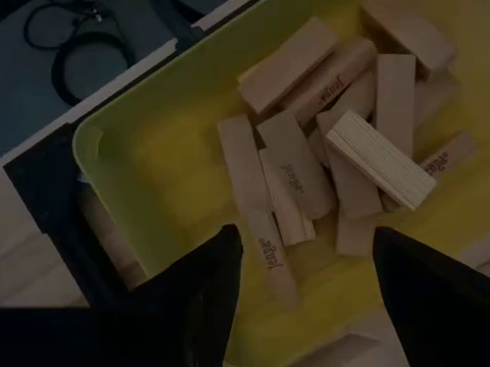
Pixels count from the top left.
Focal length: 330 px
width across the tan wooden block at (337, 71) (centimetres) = 2.5
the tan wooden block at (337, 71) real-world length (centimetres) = 7.1
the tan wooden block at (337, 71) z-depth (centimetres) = 22.5
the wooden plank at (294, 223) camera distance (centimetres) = 23.4
